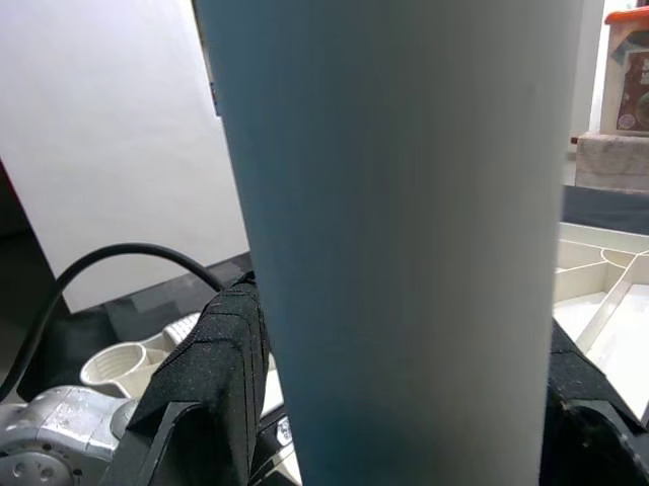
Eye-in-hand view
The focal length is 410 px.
(1) dist the tube located at column 406, row 253 to the spot at pixel column 570, row 351?
[1] 4.2 cm
[2] 1.0 cm
[3] 2.1 cm
[4] 8.5 cm
Solution: [1] 4.2 cm
(2) how far apart the spot at pixel column 366, row 464 and the spot at pixel column 221, row 387
[centimetres]
Solution: 2.5 cm
(3) Can you measure the spot at pixel column 92, row 415 to the spot at pixel column 26, row 459?
[1] 0.8 cm
[2] 1.3 cm
[3] 3.5 cm
[4] 2.1 cm
Solution: [3] 3.5 cm
